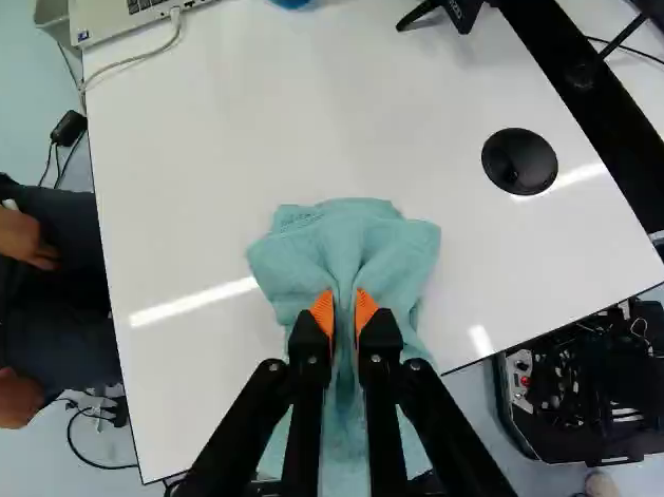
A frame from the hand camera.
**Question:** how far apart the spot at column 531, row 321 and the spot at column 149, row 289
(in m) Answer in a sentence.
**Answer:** From the spot at column 531, row 321 to the spot at column 149, row 289 it is 0.411 metres.

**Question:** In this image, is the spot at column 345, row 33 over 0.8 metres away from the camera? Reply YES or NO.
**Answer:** NO.

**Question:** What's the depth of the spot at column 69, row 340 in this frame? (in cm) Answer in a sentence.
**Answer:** Along the camera's viewing axis, the spot at column 69, row 340 is 48.4 centimetres out.

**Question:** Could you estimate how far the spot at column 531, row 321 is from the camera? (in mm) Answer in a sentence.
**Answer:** Along the camera's viewing axis, the spot at column 531, row 321 is 249 millimetres out.

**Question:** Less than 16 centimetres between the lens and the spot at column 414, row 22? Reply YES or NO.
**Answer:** NO.

